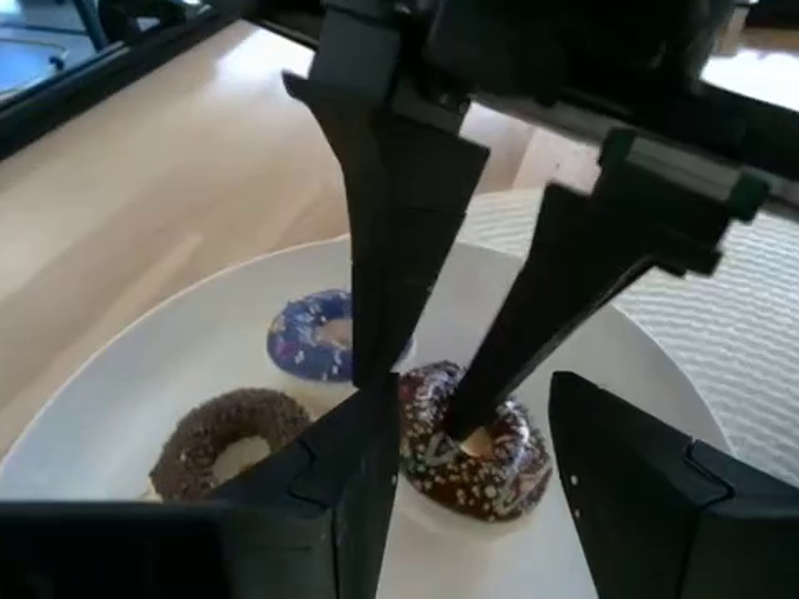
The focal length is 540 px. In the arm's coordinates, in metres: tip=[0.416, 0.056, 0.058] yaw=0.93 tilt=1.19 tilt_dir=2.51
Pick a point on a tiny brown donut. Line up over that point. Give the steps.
Tiny brown donut: at (250, 413)
Going straight down, the gripper lands at: (471, 520)
Gap right in the image ≈ -0.061 m
Gap up in the image ≈ 0.021 m
Image right, in the arm's axes = (cos(yaw), sin(yaw)) = (cos(0.93), sin(0.93)) = (0.598, 0.802)
Image up, in the arm's axes = (-sin(yaw), cos(yaw)) = (-0.802, 0.598)
Move = gap right * image right + gap up * image up = -0.061 * (0.598, 0.802) + 0.021 * (-0.802, 0.598) = (-0.053, -0.036) m
New position = tip + move = (0.416, 0.056) + (-0.053, -0.036) = (0.363, 0.020) m
Distance to move = sqrt((-0.053)^2 + (-0.036)^2) = 0.064 m
Lined up before the move (within 0.02 m)? 0.064 >= 0.02, so no
